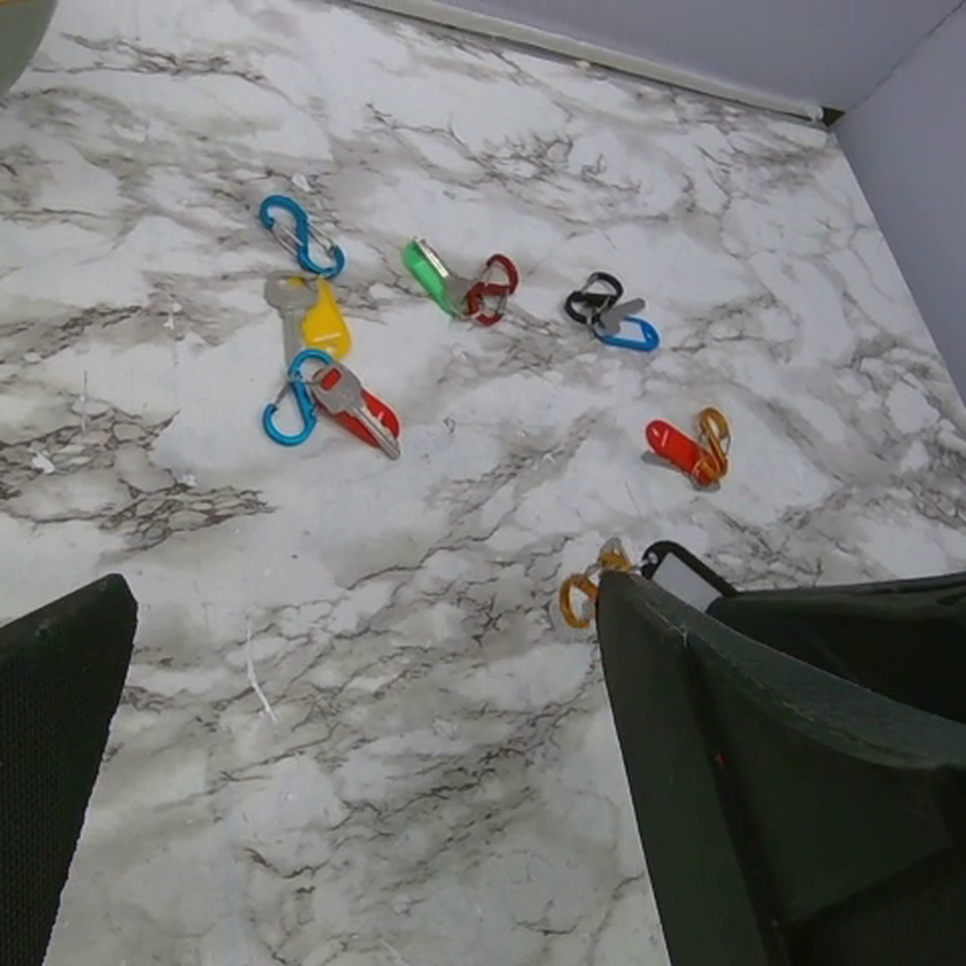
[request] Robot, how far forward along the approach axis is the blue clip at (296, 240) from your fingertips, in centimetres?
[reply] 26.5 cm
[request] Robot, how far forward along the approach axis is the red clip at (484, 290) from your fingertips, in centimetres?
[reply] 27.4 cm
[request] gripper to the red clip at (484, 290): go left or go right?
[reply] right
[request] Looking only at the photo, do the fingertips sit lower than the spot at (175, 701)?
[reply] no
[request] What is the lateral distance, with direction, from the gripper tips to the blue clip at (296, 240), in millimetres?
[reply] left: 43 mm
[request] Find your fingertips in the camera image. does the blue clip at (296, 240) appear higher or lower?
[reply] higher
